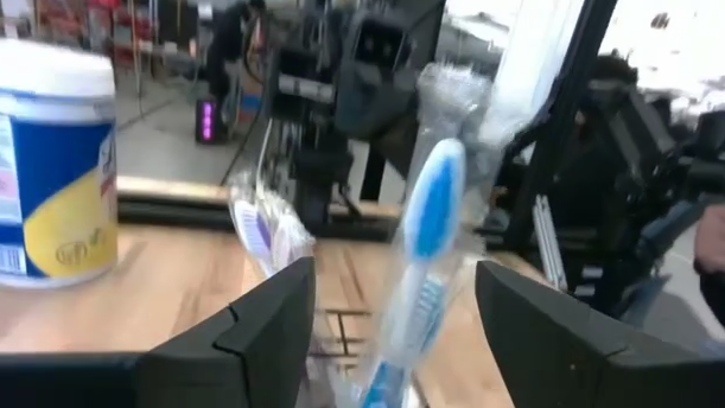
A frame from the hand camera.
From the camera's viewpoint, the farther of pixel x=21, y=324 and pixel x=668, y=231 is pixel x=668, y=231.
The depth of pixel x=377, y=113 exceeds that of pixel x=541, y=307 by 23.1 cm.
Looking at pixel x=714, y=285 and pixel x=23, y=103, the one further back is pixel x=714, y=285.
The estimated depth of pixel x=364, y=93 from the camera is 31.0 cm.
Measured point to point, pixel x=377, y=113 and pixel x=364, y=93 are 2.1 cm apart.
